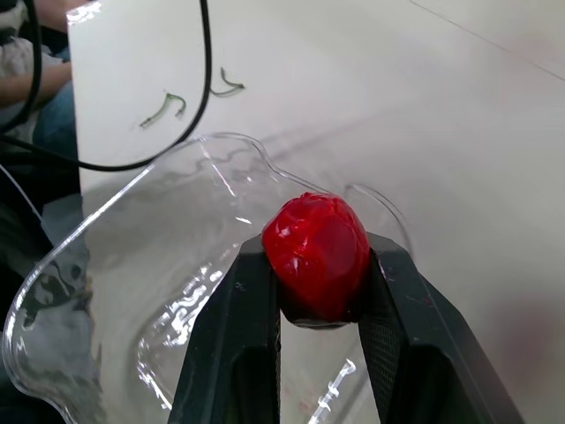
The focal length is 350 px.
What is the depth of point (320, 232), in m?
0.071
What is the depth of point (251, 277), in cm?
7.0
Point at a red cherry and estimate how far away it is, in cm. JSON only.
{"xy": [316, 248], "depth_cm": 6.9}
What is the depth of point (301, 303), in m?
0.071
